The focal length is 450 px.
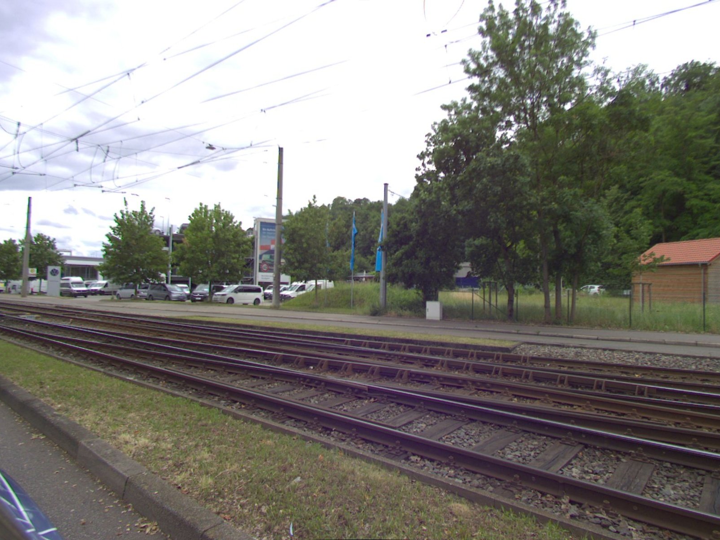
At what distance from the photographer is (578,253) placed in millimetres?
20351

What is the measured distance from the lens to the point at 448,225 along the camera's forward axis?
19.6 meters

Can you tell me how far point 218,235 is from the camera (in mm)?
36282

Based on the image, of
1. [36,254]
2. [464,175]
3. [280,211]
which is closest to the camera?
[464,175]

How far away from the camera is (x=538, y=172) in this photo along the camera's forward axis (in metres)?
20.4

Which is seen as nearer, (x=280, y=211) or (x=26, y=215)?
(x=280, y=211)

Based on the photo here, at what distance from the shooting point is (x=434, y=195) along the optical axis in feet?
64.5

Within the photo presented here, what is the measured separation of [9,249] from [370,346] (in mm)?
73999

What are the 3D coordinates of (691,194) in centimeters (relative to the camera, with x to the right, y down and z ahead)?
(3561, -787, 4754)

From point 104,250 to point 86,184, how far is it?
2604 centimetres

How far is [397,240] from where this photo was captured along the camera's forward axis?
2611 cm

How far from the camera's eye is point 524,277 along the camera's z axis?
22.0 metres

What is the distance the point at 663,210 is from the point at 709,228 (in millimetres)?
5924

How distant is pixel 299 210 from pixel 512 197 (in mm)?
17221

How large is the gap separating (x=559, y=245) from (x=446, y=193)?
237 inches

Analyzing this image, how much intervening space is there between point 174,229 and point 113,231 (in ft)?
54.3

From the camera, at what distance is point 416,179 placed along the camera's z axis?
26803mm

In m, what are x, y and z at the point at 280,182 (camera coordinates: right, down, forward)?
(-5.65, -6.07, 32.03)

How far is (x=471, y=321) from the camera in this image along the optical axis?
22909mm

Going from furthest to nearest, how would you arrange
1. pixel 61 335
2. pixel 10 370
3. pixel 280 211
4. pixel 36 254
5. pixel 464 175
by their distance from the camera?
pixel 36 254 → pixel 280 211 → pixel 464 175 → pixel 61 335 → pixel 10 370

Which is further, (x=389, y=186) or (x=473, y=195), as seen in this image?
(x=389, y=186)

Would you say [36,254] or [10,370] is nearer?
[10,370]

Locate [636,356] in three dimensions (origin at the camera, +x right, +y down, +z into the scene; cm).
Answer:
(635, 193, 1018)
